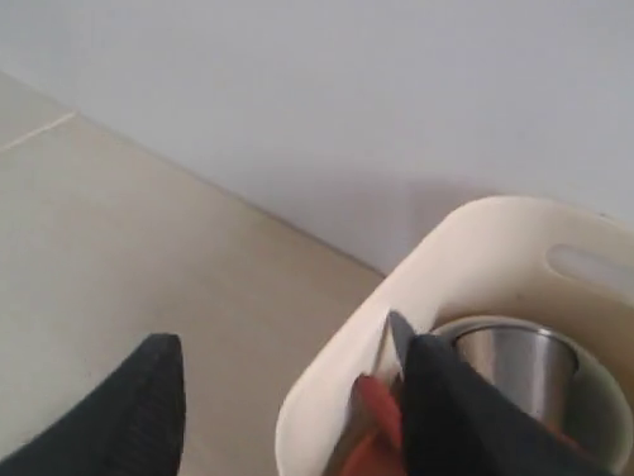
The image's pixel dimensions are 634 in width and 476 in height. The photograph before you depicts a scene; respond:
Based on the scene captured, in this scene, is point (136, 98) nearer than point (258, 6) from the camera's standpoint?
No

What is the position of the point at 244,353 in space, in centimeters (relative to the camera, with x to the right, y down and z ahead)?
(-5.5, 8.8, 47.8)

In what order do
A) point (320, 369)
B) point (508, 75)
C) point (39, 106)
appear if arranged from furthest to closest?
1. point (39, 106)
2. point (508, 75)
3. point (320, 369)

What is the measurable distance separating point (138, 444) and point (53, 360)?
1.434ft

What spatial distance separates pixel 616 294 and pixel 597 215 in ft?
0.18

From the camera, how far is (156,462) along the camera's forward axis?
9.1cm

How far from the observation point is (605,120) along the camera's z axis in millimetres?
338

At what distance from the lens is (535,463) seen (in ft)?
0.25

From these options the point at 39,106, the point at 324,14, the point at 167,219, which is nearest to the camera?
the point at 324,14

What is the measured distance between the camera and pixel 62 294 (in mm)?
525

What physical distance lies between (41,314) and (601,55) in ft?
1.46

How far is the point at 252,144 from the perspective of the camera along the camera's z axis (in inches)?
21.53

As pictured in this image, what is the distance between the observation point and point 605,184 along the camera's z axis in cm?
36.0

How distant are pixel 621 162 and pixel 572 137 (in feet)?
0.09

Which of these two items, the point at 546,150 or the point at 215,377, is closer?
the point at 546,150

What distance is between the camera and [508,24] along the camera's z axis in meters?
0.34

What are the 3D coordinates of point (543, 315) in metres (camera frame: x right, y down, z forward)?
(0.152, 0.052, 0.433)

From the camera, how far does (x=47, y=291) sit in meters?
0.53

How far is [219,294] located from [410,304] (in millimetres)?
204

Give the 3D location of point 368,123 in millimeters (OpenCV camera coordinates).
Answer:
(37, -82, 446)

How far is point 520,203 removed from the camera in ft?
1.27

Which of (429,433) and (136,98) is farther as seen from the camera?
(136,98)

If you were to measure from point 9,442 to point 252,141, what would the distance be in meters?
0.29
